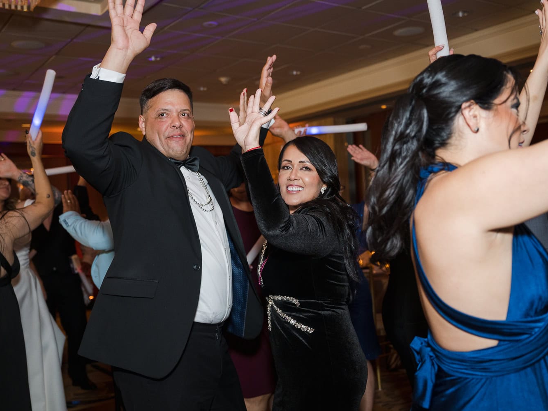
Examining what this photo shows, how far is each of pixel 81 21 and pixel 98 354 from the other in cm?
429

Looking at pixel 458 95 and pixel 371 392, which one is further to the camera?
pixel 371 392

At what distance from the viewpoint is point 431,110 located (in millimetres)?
1163

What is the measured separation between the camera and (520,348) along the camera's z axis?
3.64 ft

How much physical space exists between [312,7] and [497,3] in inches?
71.9

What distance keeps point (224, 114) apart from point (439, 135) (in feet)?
30.2

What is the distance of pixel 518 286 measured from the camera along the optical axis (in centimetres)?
111

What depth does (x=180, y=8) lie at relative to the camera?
16.3ft

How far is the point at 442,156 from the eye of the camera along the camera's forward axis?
1188mm

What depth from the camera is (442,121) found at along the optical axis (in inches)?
45.5

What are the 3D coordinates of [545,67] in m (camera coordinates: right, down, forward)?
(0.87, -0.44, 1.70)

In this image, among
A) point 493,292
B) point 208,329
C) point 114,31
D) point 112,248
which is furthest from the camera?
point 112,248

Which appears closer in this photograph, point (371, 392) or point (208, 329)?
point (208, 329)

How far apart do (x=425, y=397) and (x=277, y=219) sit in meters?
0.66

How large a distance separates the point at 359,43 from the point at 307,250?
510 centimetres

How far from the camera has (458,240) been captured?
1.05m

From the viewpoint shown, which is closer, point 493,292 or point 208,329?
point 493,292

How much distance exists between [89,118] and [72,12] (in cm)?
391

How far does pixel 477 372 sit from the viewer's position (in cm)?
114

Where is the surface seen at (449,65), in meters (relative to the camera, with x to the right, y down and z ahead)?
(0.38, -0.31, 1.16)

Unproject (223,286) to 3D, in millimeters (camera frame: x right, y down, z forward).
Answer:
(-195, 310, 2020)

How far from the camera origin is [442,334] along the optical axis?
3.90ft

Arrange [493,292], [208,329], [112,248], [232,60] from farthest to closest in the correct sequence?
[232,60], [112,248], [208,329], [493,292]
